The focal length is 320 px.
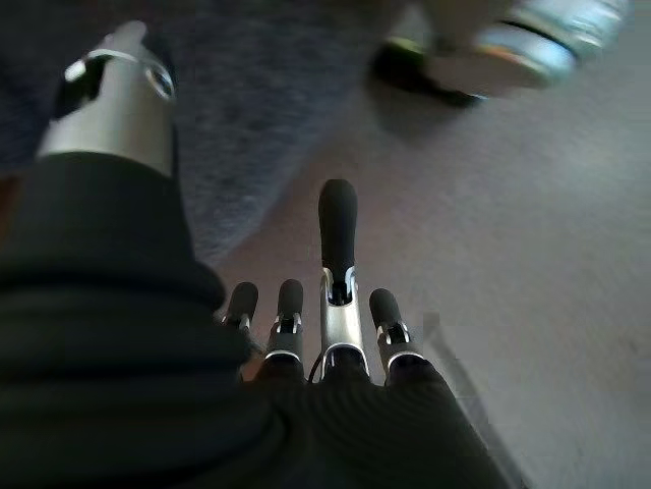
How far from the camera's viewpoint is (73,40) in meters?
0.258
